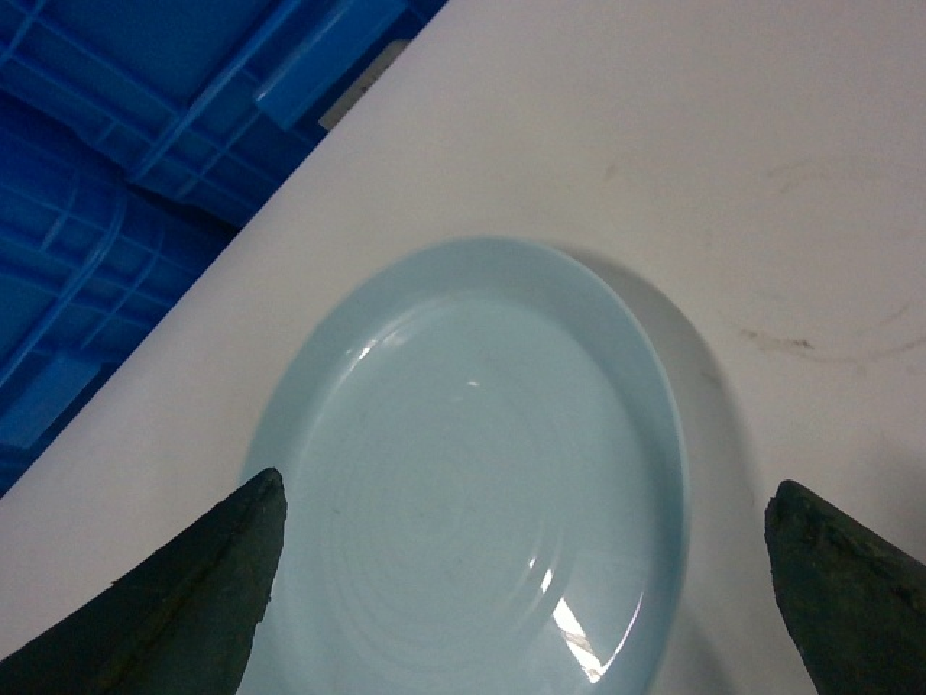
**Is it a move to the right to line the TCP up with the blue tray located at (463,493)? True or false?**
false

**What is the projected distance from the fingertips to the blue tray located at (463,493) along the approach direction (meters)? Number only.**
0.067

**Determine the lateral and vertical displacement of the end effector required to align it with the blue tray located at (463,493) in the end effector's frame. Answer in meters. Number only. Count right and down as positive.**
[-0.013, 0.063]

